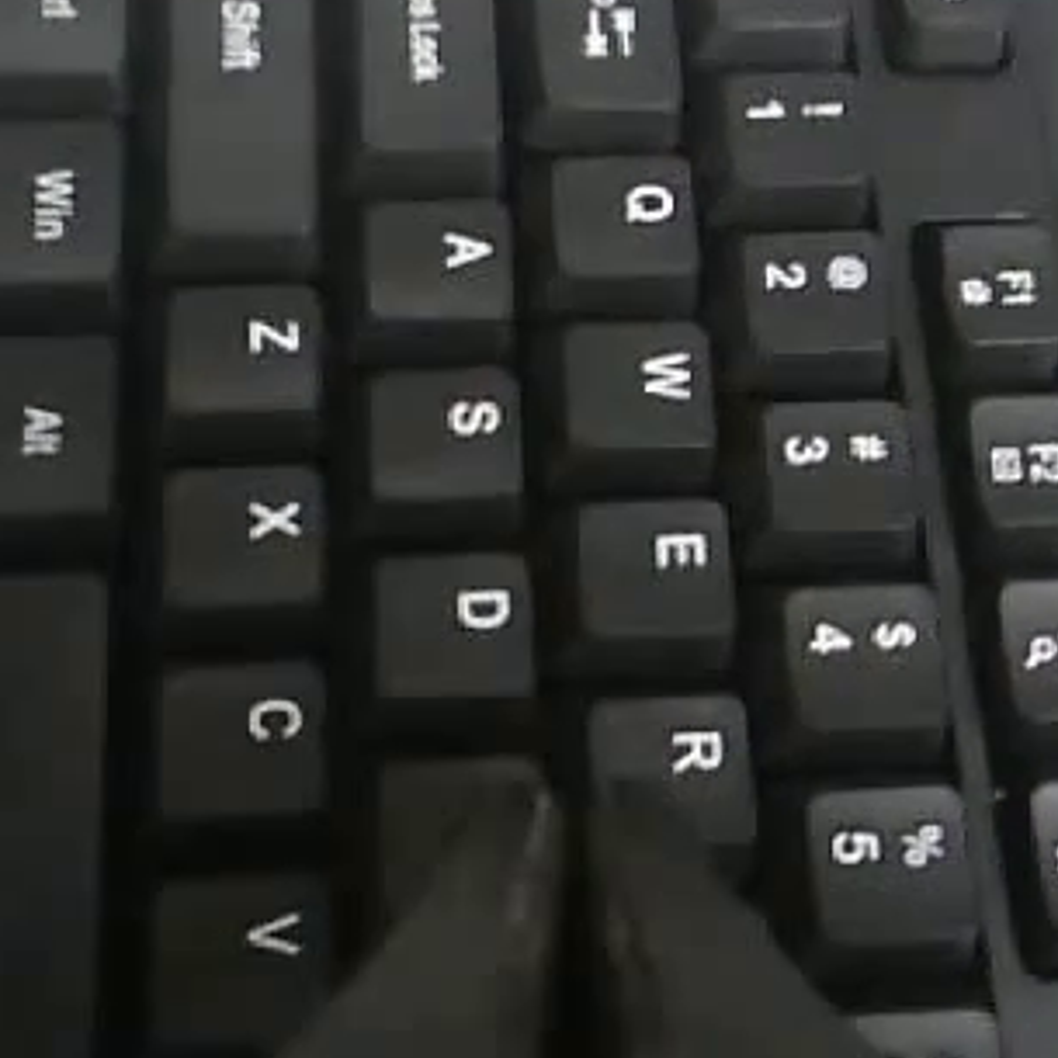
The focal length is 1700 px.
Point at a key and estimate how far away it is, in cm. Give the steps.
Location: (241, 213)
Edges: (168, 102), (313, 102)
Size in pixels = 313 - 168 = 145 px
True size ~ 1.5 cm
Distance from the camera = focal length * true size / size in pixels = 1700 * 1.5 / 145 = 17.6 cm
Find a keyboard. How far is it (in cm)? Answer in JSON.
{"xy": [355, 352], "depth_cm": 16.7}
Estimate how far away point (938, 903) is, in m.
0.150
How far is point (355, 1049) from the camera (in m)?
0.079
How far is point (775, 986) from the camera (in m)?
0.087
